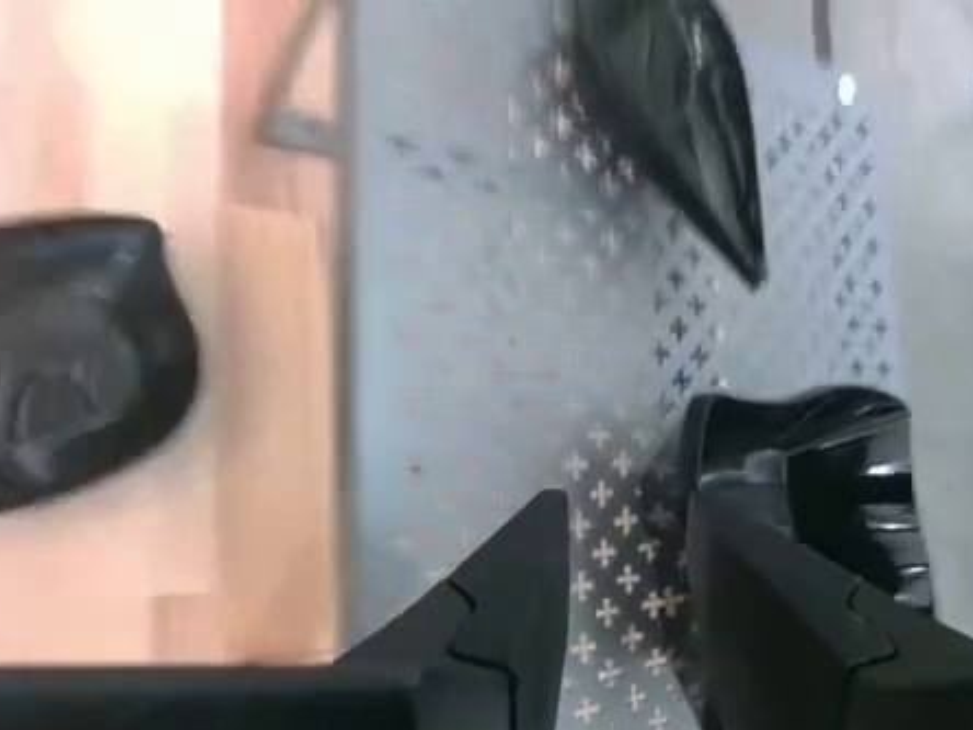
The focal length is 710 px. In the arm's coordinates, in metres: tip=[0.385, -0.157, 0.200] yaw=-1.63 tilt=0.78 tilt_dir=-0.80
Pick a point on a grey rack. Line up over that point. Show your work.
Grey rack: at (496, 286)
Where the gripper would land: (447, 525)
Error right in the image ≈ 0.010 m
Error up in the image ≈ 0.060 m
Image right, in the arm's axes = (cos(yaw), sin(yaw)) = (cos(-1.63), sin(-1.63)) = (-0.059, -0.998)
Image up, in the arm's axes = (-sin(yaw), cos(yaw)) = (0.998, -0.059)
Move = error right · image right + error up · image up = 0.010 · (-0.059, -0.998) + 0.060 · (0.998, -0.059) = (0.059, -0.014) m
Goal = tip + move = (0.385, -0.157) + (0.059, -0.014) = (0.444, -0.171) m
Length of the move = √(0.059² + (-0.014)²) = 0.061 m
Lined up to begin with (within 0.02 m)? 0.061 ≥ 0.02, so no
